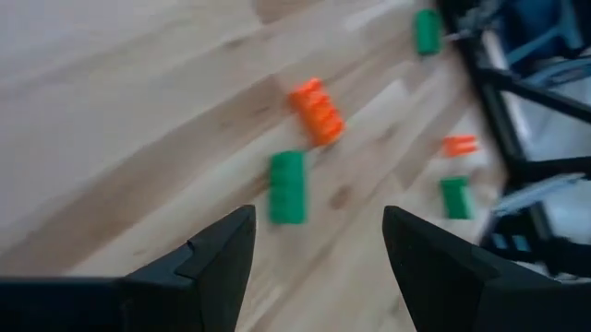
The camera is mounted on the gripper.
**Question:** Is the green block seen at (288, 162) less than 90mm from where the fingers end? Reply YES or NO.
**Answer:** NO

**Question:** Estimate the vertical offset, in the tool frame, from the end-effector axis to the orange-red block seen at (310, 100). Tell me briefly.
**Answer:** 18mm up in the tool frame.

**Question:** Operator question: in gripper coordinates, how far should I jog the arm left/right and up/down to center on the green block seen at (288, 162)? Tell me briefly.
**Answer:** You'd move 18mm left and 30mm down.

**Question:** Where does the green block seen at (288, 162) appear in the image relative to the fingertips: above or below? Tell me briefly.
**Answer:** In the image, the green block seen at (288, 162) is above the fingertips.

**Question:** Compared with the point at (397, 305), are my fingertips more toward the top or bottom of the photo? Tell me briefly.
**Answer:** The fingertips are closer to the top edge than the point at (397, 305).

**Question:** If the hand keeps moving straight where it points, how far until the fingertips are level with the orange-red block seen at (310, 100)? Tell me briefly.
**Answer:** That'd be 204mm.

